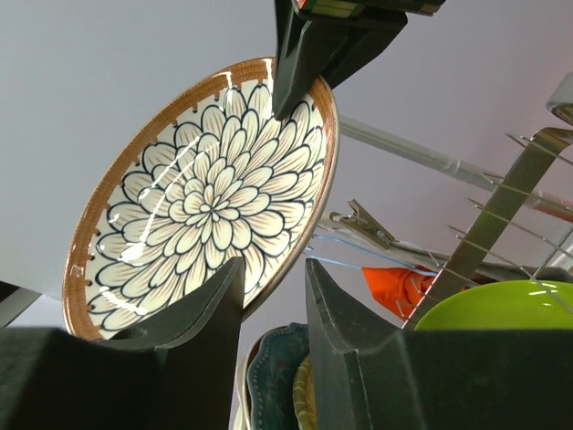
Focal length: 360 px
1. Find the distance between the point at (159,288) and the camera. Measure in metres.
0.204 metres
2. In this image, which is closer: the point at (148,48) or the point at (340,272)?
the point at (148,48)
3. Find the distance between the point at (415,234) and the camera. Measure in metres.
0.677 metres
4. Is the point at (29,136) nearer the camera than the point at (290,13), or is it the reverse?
the point at (290,13)
